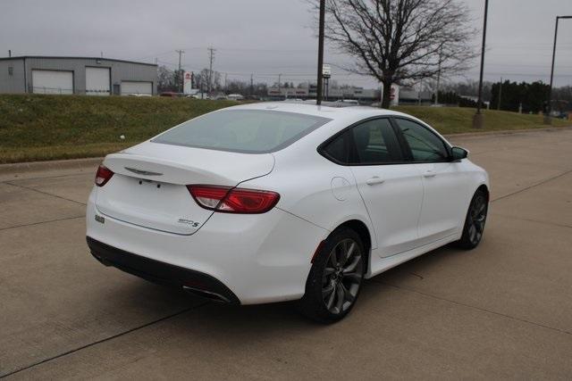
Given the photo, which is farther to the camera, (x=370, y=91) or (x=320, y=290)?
(x=370, y=91)

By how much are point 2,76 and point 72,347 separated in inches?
2477

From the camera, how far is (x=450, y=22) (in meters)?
25.8

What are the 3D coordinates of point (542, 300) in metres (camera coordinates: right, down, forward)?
(2.13, 0.91, 4.73)

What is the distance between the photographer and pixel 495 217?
7.97 metres

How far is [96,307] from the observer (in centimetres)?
418

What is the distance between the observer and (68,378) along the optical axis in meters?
3.17

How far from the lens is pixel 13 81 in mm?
58031

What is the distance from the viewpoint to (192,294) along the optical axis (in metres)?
3.56

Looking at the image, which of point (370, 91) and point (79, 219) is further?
point (370, 91)

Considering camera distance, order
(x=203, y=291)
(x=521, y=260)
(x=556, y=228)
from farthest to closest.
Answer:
1. (x=556, y=228)
2. (x=521, y=260)
3. (x=203, y=291)

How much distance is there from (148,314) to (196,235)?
1.02 metres

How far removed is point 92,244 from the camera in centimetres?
404

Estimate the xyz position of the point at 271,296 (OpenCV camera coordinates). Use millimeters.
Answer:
(-92, 666, 3561)

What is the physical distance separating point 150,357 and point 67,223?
3.47 meters

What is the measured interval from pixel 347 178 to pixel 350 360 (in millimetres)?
1271

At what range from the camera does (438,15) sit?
84.3ft

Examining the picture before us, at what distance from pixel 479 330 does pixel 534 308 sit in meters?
0.78

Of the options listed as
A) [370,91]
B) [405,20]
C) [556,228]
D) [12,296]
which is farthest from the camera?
[370,91]

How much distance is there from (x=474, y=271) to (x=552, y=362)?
1.86 metres

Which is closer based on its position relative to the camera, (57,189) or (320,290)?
(320,290)

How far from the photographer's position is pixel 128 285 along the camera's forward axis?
4.66m

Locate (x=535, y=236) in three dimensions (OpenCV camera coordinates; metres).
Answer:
(3.07, 0.56, 7.00)
